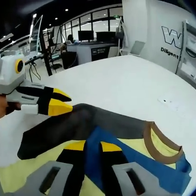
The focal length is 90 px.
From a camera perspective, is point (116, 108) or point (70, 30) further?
point (70, 30)

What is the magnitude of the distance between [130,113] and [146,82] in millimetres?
221

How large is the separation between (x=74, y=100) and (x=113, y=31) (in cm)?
341.7

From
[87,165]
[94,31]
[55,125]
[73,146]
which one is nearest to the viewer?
[73,146]

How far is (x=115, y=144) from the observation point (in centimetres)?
14.5

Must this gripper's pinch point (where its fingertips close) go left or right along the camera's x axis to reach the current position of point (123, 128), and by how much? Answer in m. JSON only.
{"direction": "right", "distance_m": 0.057}

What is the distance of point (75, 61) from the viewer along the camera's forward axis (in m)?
2.224

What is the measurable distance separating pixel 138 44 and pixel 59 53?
12.683ft

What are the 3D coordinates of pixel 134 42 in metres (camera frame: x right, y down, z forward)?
(0.964, -1.451, 1.745)

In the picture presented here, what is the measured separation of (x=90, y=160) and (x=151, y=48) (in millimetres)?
2615

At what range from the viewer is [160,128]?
17.0 centimetres

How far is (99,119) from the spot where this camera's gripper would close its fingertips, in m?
0.067

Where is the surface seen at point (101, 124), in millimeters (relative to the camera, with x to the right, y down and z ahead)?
(9, 57, 180)

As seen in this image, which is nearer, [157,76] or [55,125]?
[55,125]

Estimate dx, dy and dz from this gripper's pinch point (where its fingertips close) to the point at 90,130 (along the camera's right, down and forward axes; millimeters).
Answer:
(-15, 6, 43)

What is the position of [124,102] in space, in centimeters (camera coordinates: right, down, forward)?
(7.8, 1.2, 24.5)

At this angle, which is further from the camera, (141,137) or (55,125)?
(55,125)

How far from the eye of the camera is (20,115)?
0.636 feet

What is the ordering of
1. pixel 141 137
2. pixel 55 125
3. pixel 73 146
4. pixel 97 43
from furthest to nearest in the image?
pixel 97 43 > pixel 55 125 > pixel 141 137 > pixel 73 146

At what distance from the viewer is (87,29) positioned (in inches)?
133.04

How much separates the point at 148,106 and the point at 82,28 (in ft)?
16.879

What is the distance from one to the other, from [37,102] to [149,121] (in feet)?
0.792

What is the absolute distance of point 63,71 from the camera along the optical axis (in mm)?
436

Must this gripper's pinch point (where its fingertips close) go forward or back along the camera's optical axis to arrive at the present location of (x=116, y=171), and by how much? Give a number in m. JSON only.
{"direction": "back", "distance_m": 0.083}

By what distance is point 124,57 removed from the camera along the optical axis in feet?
2.194

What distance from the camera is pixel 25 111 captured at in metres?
0.106

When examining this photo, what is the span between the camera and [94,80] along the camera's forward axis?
34.2 centimetres
